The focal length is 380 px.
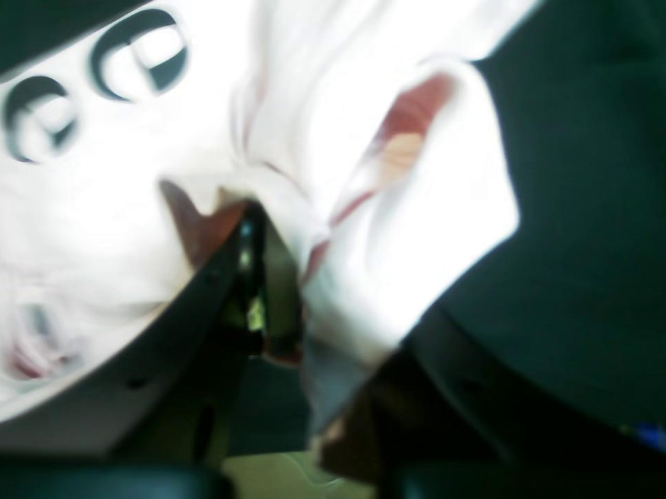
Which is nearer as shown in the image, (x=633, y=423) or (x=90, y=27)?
(x=90, y=27)

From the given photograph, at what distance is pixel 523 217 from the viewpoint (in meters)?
0.215

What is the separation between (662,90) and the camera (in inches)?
7.70

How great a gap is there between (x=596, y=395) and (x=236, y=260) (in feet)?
0.846

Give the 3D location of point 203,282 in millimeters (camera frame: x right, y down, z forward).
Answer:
(-29, 7, 82)

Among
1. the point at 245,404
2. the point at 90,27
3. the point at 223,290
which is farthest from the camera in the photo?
the point at 245,404

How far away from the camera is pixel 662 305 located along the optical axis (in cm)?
22.8

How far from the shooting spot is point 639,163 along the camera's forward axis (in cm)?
20.6

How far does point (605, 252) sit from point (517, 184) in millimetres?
64

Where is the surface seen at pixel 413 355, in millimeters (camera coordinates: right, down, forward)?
(13, 18, 66)

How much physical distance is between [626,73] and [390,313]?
0.656 feet

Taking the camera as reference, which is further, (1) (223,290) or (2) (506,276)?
(2) (506,276)

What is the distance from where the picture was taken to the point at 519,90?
196 mm

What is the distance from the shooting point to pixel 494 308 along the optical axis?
0.755 ft

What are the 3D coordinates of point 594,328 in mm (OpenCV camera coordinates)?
(152, 46, 233)

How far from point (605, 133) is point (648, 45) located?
42 mm

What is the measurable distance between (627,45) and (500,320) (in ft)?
0.496

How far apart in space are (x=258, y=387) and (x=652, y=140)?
0.847ft

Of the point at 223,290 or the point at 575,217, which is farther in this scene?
the point at 575,217

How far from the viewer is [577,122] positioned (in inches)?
7.89

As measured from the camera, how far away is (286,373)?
0.794ft

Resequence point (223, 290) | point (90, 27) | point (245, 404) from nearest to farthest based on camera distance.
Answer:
point (223, 290) < point (90, 27) < point (245, 404)

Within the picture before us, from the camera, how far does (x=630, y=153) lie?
20.4 centimetres
